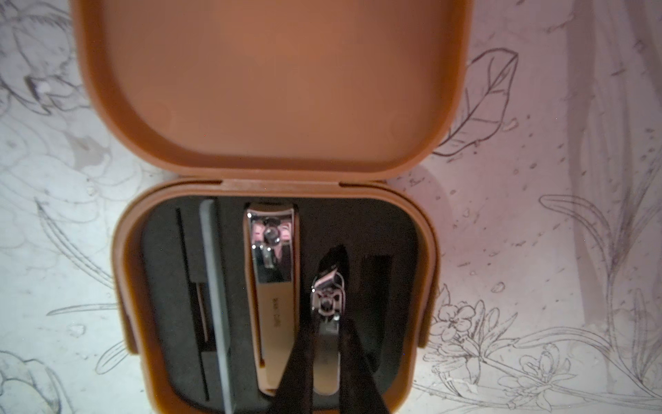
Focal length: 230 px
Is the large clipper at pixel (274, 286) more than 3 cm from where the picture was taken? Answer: yes
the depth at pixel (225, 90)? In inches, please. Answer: I'd estimate 2.9 in.
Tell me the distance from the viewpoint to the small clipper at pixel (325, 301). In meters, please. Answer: Looks like 0.083 m.
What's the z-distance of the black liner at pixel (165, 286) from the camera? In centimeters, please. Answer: It's 8.2 cm away.
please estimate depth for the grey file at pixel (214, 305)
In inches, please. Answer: Estimated at 3.3 in.
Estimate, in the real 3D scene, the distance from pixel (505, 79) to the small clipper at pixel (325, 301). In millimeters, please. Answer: I'd say 100 mm.
